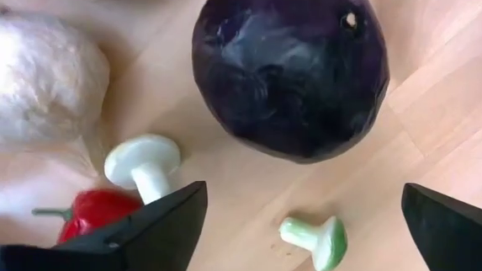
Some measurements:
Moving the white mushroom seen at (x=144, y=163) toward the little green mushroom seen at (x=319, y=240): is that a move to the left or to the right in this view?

Right

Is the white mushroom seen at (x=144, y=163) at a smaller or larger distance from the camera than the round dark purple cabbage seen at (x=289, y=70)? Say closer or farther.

Farther

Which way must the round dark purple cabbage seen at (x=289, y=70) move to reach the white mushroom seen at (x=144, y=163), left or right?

Left

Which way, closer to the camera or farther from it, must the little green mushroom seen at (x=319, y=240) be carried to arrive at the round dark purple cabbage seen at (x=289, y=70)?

Closer

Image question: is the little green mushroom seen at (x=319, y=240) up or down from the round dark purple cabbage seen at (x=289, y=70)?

Down

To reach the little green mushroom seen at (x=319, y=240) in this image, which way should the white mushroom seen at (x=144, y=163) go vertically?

Down

